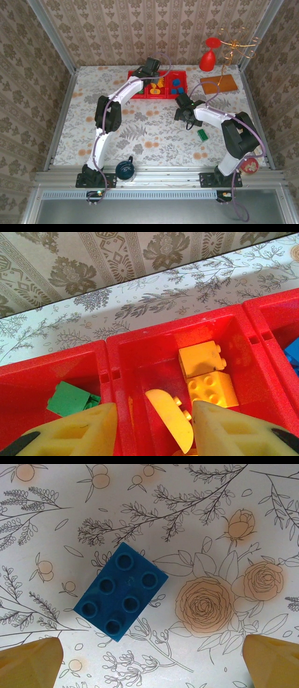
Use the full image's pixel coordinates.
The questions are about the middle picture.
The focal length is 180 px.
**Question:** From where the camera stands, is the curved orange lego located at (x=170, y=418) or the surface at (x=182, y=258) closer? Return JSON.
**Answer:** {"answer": "curved orange lego located at (x=170, y=418)"}

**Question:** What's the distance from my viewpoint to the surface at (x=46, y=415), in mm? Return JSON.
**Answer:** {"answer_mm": 215}

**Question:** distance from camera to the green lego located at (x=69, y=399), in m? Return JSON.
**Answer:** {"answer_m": 0.187}

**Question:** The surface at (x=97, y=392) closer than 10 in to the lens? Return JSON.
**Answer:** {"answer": true}

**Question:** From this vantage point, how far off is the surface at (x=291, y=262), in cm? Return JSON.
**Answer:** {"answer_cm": 25.1}

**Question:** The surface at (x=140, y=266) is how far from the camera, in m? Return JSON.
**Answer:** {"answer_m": 0.278}

